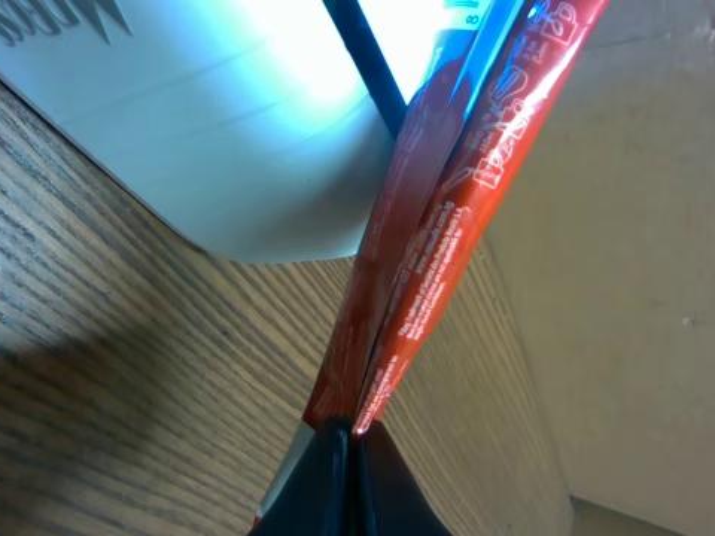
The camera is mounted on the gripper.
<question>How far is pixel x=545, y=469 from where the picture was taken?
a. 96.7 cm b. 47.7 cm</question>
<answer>b.</answer>
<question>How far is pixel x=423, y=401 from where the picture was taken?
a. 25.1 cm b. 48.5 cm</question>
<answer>a.</answer>
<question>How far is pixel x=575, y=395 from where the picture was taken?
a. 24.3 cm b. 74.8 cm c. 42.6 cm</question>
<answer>c.</answer>
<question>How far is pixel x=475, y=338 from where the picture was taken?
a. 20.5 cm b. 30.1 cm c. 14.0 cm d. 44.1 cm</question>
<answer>b.</answer>
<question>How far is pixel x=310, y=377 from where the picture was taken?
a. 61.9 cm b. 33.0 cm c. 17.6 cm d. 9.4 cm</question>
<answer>c.</answer>
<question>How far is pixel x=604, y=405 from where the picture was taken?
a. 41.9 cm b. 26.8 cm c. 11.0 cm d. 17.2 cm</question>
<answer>a.</answer>
